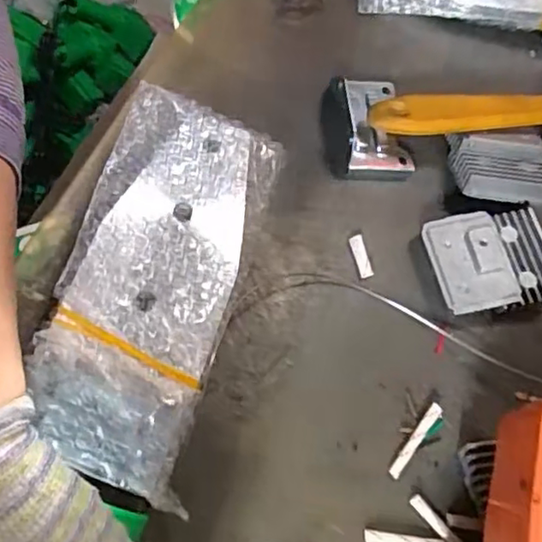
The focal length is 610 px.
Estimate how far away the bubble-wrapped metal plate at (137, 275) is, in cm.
24.4
